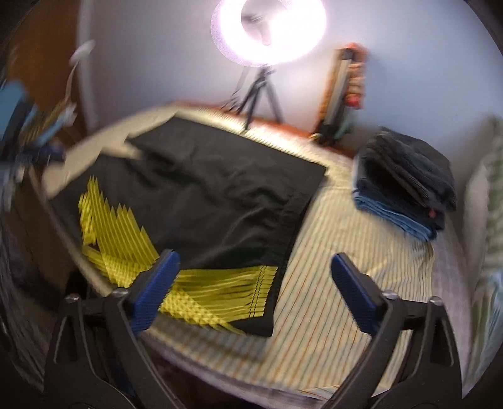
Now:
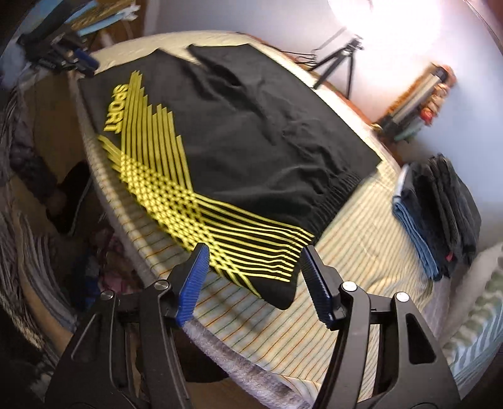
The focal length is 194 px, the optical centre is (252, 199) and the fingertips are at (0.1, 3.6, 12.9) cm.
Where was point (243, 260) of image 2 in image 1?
[222, 310]
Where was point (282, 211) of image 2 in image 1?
[242, 259]
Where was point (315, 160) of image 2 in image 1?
[259, 202]
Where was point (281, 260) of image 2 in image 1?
[252, 299]
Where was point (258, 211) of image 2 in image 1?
[223, 266]
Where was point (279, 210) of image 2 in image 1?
[239, 259]
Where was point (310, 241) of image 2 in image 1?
[276, 273]
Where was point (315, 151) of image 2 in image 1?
[257, 193]
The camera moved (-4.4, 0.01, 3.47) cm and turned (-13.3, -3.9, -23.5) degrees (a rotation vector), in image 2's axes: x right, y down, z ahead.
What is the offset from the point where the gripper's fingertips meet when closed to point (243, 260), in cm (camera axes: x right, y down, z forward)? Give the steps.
In image 1: (222, 310)
Lens distortion: too large to triangulate
Depth by eye ≈ 15.3 cm
Right of the camera = (x − centre x) × depth / focal length = (243 − 252) × 15.3 / 194 = -0.7 cm
Down from the camera = (y − centre y) × depth / focal length = (260 − 199) × 15.3 / 194 = 4.8 cm
Offset = (right, down, depth) − fingertips = (-0.7, 4.8, 15.3) − (0.1, 3.6, 12.9) = (-0.8, 1.2, 2.4) cm
Is that point where the fingertips would close? no
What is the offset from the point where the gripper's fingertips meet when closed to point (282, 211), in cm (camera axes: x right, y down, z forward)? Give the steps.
In image 1: (242, 259)
Lens distortion: small
Corrected for the turn = (242, 259) rotated by (13.3, 3.9, 23.5) degrees = (242, 207)
Shift in x = 242 − 282 = -40 px
Pixels from centre = 242 − 252 = -10 px
Depth = (focal length × move right − pixels from centre × move ahead) / shift = (194 × (-4.4) − (-10) × 3.47) / (-40) = (-853.6 − (-34.7)) / (-40) = -818.9 / (-40) = 20.5 cm
Right of the camera = (x − centre x) × depth / focal length = (282 − 252) × 20.5 / 194 = 3.2 cm
Down from the camera = (y − centre y) × depth / focal length = (211 − 199) × 20.5 / 194 = 1.3 cm
Offset = (right, down, depth) − fingertips = (3.2, 1.3, 20.5) − (0.1, 3.6, 12.9) = (3.1, -2.3, 7.6) cm
Is that point where the fingertips would close? no
